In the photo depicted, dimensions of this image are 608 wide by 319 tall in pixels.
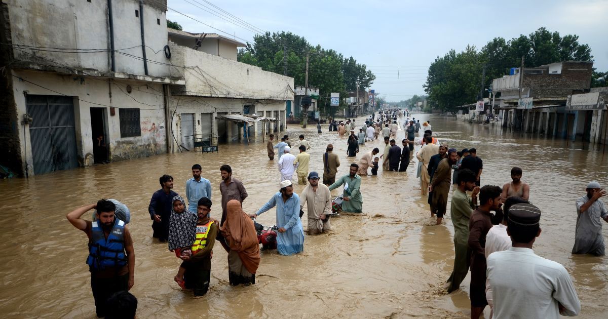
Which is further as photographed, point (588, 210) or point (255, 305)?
point (588, 210)

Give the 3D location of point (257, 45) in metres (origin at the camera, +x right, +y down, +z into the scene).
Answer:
(-8.98, -21.79, 72.50)

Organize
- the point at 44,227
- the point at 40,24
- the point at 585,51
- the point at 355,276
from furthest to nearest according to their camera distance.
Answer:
1. the point at 585,51
2. the point at 40,24
3. the point at 44,227
4. the point at 355,276

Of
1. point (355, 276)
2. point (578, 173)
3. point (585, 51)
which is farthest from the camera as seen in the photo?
point (585, 51)

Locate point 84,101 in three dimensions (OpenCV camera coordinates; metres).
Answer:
(-8.59, -2.27, 14.80)

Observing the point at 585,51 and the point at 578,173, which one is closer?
the point at 578,173

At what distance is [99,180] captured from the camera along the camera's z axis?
1247 cm

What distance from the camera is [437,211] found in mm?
8039

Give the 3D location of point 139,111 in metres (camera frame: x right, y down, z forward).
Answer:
(-7.78, -2.29, 17.92)

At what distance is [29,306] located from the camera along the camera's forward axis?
15.2 ft

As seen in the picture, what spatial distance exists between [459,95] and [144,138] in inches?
2666

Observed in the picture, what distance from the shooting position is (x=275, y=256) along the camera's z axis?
609 centimetres

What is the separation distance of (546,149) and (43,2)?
84.4 ft

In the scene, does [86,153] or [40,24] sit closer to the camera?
[40,24]

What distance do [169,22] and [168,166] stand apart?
23.9m

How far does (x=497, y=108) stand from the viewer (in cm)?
5038

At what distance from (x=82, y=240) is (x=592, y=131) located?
29931mm

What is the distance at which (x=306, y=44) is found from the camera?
72938mm

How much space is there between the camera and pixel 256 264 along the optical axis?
16.0ft

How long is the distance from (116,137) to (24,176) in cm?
450

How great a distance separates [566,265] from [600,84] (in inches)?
2438

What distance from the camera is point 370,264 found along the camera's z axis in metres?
5.92

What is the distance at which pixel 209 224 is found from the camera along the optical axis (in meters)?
4.46
